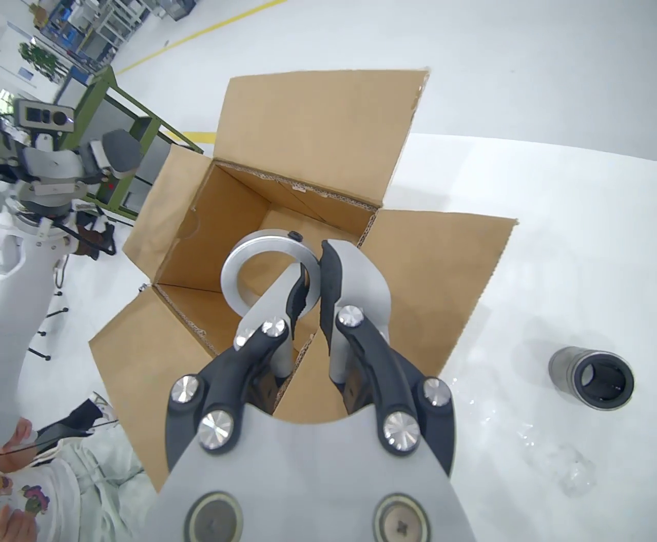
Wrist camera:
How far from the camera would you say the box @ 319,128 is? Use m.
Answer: Looks like 0.260 meters.
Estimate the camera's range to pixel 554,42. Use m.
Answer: That's 0.900 meters.
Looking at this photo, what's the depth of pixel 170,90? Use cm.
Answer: The camera is 255.4 centimeters from pixel 170,90.
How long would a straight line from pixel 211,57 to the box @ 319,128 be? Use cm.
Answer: Somewhere around 305.9 centimeters.
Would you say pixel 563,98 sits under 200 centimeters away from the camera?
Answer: Yes.
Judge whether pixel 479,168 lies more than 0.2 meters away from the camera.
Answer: Yes.
